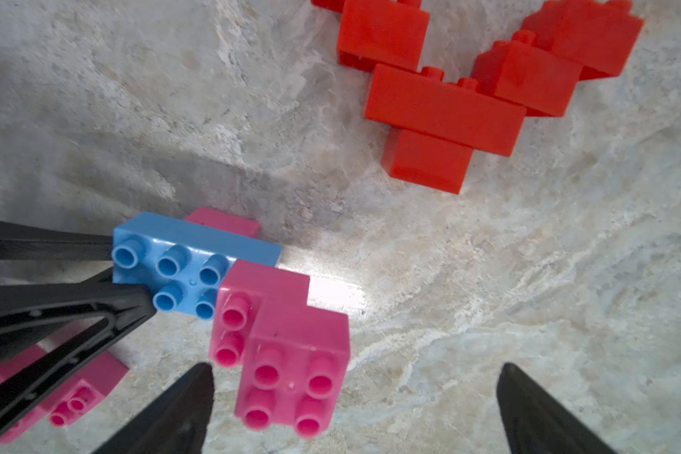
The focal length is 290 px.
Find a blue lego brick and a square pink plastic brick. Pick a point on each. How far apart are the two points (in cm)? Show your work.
Blue lego brick: at (173, 255), depth ≈ 11.5 cm
Square pink plastic brick: at (296, 359), depth ≈ 8.9 cm
Offset in the image plane ≈ 6.0 cm
Depth offset = 11.5 − 8.9 = 2.6 cm
Distance = √(offset in the image plane² + depth offset²) = √(6.0² + 2.6²) = 6.5 cm
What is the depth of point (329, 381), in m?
0.09
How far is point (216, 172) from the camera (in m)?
0.15
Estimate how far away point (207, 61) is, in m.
0.14
